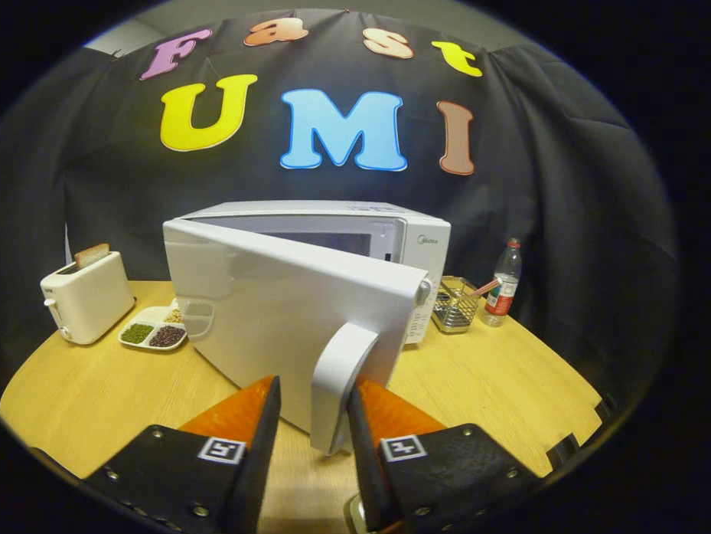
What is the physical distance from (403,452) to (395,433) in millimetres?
20

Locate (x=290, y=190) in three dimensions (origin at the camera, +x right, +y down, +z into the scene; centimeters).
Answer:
(-16.6, -23.7, 62.6)

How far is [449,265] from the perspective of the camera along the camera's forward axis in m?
0.765

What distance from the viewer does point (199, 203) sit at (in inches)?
22.50

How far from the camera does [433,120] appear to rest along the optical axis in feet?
1.987

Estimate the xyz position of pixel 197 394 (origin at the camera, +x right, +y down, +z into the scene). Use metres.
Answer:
(-0.207, 0.200, 0.249)

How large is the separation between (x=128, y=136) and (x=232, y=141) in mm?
374

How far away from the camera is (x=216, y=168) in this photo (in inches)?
21.81

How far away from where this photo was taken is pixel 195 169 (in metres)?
0.537

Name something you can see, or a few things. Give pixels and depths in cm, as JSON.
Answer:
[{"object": "microwave", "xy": [383, 239], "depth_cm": 33.3}, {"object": "table", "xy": [490, 384], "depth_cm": 32.6}]

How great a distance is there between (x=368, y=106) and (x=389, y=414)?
0.756 metres

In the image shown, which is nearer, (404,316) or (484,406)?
(404,316)

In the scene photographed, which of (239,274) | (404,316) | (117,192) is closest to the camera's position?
(404,316)

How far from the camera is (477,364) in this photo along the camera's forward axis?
37.8cm

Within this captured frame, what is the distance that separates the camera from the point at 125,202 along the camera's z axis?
486 millimetres

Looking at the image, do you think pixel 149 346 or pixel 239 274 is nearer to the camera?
pixel 239 274

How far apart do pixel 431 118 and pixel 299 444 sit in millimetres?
889

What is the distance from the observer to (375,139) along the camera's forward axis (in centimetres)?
60.6
